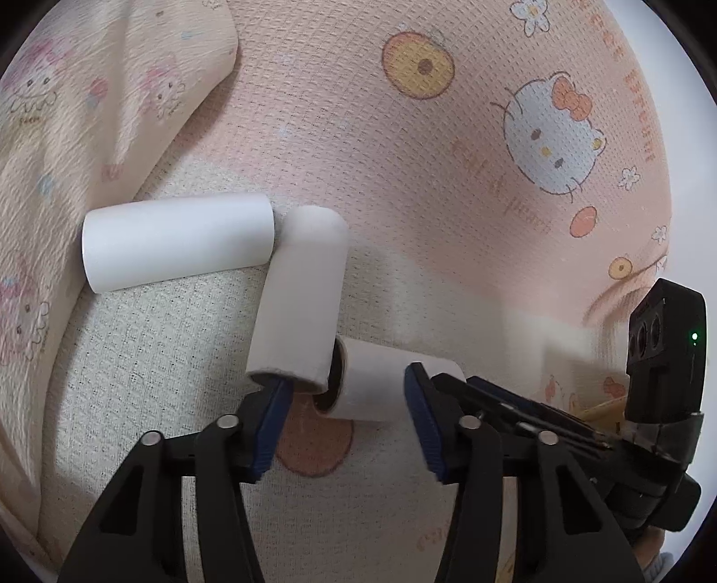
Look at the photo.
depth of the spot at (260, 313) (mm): 134
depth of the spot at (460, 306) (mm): 263
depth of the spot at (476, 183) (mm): 255
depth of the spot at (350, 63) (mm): 157
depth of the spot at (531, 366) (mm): 308
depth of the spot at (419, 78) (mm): 172
